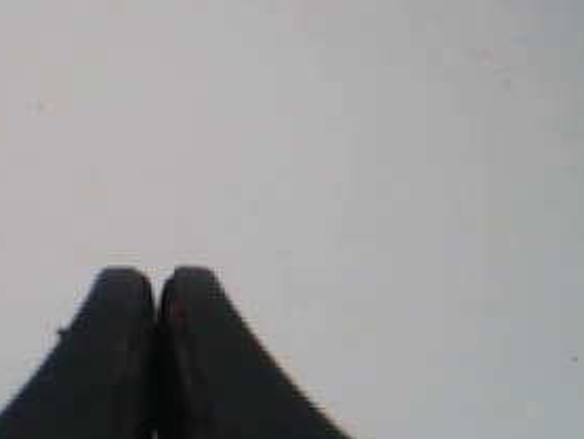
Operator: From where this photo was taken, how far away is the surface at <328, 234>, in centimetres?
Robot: 40.4 cm
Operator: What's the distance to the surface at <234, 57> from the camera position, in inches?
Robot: 19.6 in
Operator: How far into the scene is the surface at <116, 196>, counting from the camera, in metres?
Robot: 0.408 m
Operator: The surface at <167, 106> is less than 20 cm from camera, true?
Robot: No
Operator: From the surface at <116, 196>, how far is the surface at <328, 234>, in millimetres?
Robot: 84 mm
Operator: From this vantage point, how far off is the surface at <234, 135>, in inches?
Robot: 17.6 in
